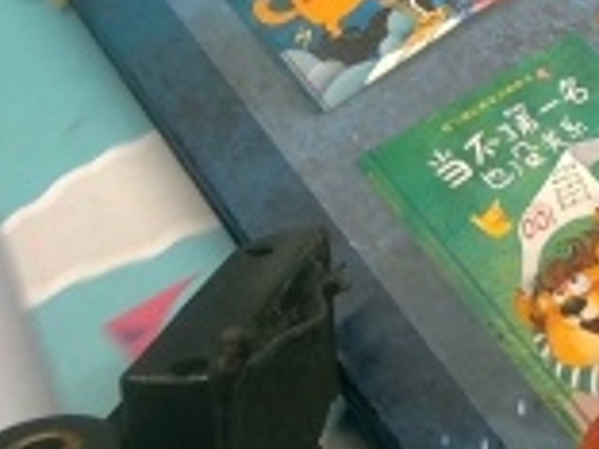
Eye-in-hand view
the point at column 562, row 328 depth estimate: 10.4 centimetres.
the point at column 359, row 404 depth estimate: 10.7 centimetres.
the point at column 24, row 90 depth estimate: 14.6 centimetres.
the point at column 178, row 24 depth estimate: 13.9 centimetres.
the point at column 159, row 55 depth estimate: 13.7 centimetres.
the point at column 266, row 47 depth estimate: 13.4 centimetres.
